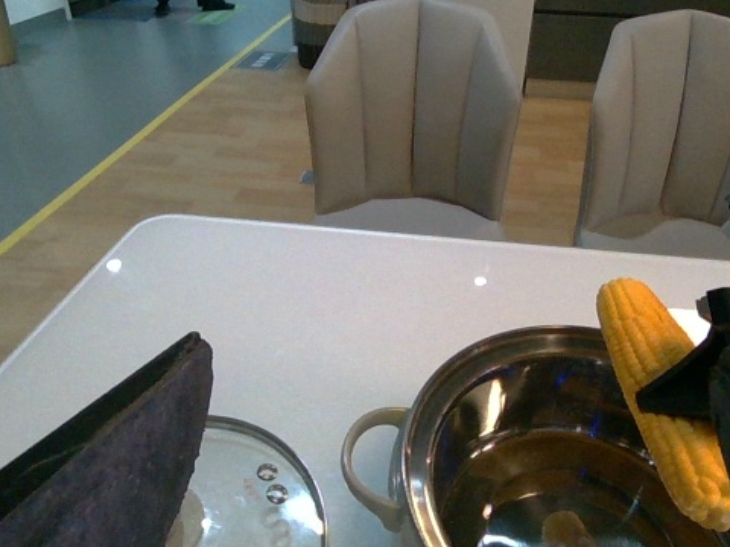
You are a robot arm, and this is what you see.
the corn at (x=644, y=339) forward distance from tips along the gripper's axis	7.0 inches.
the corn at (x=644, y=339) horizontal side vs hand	Right.
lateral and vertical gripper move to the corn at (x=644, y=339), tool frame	Right by 4.8 inches, down by 5.7 inches.
